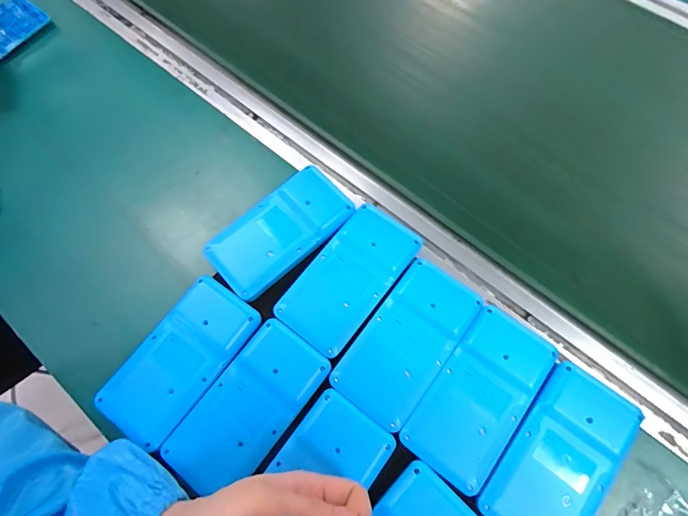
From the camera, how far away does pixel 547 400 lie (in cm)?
33.2

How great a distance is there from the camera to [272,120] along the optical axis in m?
0.48

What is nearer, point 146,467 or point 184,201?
point 146,467

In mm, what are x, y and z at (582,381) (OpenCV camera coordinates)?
(189, 98, 333)

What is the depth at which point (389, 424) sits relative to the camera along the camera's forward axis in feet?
1.09

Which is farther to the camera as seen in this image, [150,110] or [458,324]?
[150,110]

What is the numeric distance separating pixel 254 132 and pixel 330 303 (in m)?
0.23

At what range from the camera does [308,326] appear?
36.2cm

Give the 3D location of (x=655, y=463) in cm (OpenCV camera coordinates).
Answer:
(24.9, 16.5, 33.6)

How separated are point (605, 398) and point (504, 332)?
0.09 m

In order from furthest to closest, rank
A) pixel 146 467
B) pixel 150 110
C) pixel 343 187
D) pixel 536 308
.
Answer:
pixel 150 110, pixel 343 187, pixel 536 308, pixel 146 467

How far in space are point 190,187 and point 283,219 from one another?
0.17 metres

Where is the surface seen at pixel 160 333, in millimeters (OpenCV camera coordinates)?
(-158, 65, 358)

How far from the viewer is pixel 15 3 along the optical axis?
1.767 ft

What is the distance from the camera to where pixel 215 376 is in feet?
1.13

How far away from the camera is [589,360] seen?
376mm

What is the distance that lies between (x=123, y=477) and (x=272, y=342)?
136 mm

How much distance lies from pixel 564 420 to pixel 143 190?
0.49 m

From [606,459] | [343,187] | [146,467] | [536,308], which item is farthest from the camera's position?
[343,187]

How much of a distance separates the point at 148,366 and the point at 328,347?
0.499 feet

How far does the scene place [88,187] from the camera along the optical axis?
0.49 m

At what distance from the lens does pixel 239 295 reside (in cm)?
37.4
